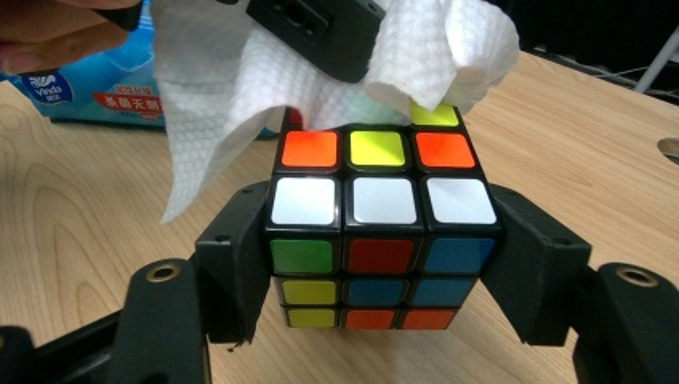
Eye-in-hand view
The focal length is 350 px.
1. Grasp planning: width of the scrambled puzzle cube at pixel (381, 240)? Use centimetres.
I'd say 5.4 cm.
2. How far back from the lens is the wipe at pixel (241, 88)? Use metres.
I'd say 0.103 m.
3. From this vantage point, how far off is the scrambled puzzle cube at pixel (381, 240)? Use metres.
0.079 m from the camera.
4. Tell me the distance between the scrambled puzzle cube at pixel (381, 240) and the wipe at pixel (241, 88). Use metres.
Estimated: 0.062 m.
